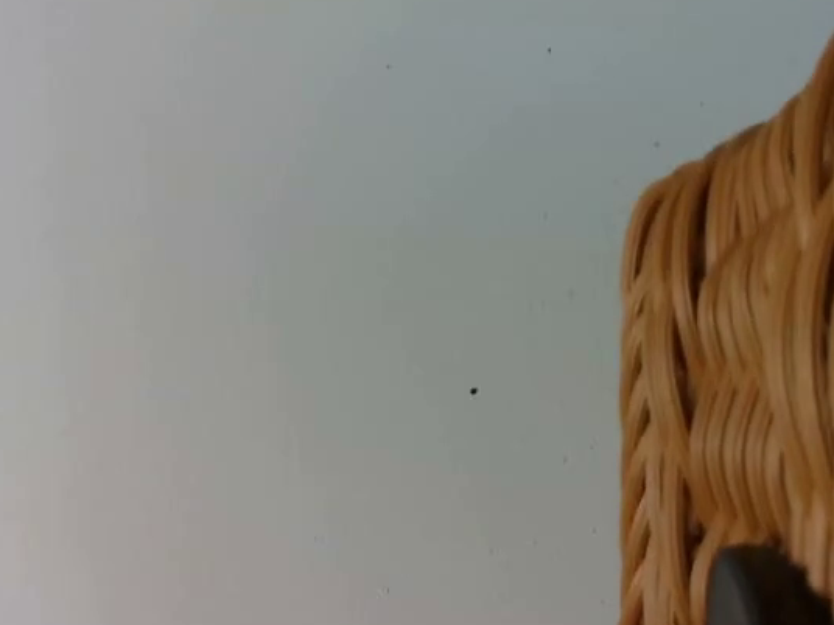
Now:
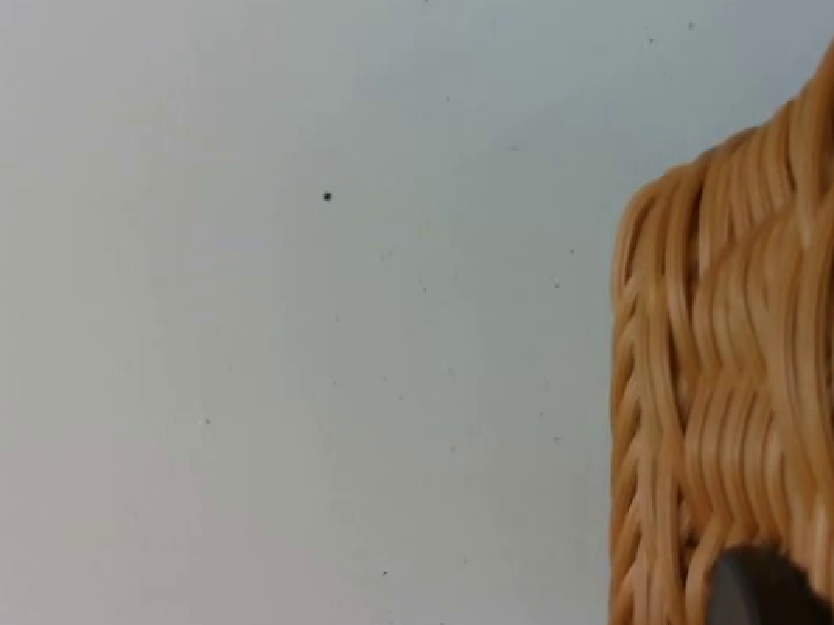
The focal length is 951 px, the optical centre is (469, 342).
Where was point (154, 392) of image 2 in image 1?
[348, 551]
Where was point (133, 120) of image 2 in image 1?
[318, 330]
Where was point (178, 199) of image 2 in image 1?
[356, 389]
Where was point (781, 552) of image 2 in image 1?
on the gripper
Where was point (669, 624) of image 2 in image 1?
moved
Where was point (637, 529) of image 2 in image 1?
moved
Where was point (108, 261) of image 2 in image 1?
[306, 447]
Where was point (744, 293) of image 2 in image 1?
moved
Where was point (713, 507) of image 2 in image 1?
moved
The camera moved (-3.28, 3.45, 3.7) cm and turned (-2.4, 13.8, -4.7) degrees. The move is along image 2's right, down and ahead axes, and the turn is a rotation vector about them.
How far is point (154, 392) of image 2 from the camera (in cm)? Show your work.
Match in image 1: (348, 551)
Lens distortion: small
Corrected for the turn = (348, 551) rotated by (2.4, -13.8, 4.7) degrees = (89, 501)
Disparity in y = 501 − 392 = 109 px
Pixels from centre = 501 − 342 = 159 px
Depth = (focal length × move down − pixels from centre × move ahead) ÷ disparity = (951 × 3.45 − 159 × 3.7) ÷ 109 = (3280.95 − 588.3) ÷ 109 = 2692.65 ÷ 109 = 24.7 cm
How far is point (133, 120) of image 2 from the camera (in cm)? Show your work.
Match in image 1: (318, 330)
Lens distortion: small
Corrected for the turn = (318, 330) rotated by (2.4, -13.8, 4.7) degrees = (72, 265)
Disparity in y = 265 − 120 = 145 px
Pixels from centre = 265 − 342 = -77 px
Depth = (focal length × move down − pixels from centre × move ahead) ÷ disparity = (951 × 3.45 − (-77) × 3.7) ÷ 145 = (3280.95 − (-284.9)) ÷ 145 = 3565.85 ÷ 145 = 24.6 cm
